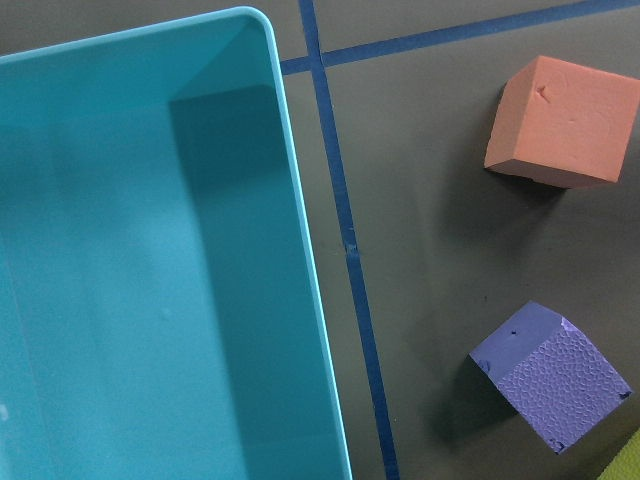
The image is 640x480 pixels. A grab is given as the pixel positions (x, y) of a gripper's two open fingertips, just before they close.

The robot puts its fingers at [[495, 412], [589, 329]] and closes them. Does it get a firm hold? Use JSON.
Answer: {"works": true}

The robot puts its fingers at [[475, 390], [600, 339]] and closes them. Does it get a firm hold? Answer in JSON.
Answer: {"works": true}

